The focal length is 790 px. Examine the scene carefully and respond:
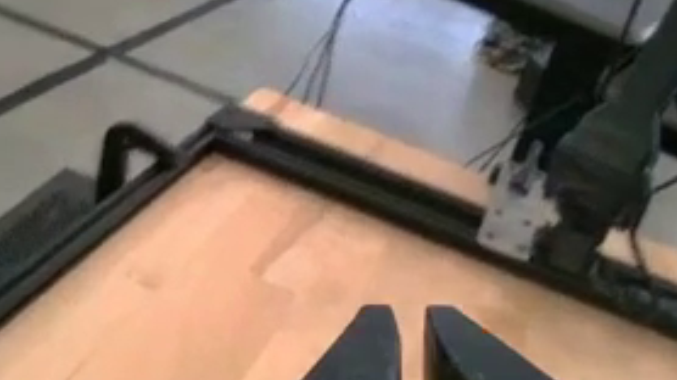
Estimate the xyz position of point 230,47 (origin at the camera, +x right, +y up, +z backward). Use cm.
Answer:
(-44.8, 58.6, -325.1)

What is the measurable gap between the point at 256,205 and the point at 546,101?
1.860 ft

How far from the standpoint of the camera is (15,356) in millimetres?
512

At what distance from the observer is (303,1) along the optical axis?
394.0cm

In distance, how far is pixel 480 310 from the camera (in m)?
0.689

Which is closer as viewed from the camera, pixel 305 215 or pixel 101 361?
pixel 101 361

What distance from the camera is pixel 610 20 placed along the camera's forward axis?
1.066m

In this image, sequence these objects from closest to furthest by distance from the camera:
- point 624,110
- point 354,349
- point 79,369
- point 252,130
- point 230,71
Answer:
1. point 354,349
2. point 79,369
3. point 624,110
4. point 252,130
5. point 230,71

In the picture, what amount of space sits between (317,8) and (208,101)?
131.0cm

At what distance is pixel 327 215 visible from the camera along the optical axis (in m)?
0.753

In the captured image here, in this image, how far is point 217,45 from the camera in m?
3.246

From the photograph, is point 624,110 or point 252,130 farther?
point 252,130

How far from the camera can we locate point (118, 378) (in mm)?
521

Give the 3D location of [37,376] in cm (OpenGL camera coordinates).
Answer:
(-19.4, -12.0, -50.3)

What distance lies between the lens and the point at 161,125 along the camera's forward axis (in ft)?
8.430

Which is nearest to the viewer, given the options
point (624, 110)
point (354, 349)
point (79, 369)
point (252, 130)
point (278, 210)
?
point (354, 349)

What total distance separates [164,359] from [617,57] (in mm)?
770

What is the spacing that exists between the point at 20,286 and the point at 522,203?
1.640 ft

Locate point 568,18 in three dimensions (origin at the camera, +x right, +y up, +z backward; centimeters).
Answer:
(31.4, 23.5, -108.2)

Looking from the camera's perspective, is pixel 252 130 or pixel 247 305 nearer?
pixel 247 305

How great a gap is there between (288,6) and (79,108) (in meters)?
1.553

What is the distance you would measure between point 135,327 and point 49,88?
7.270 ft

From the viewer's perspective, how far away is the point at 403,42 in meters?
3.817
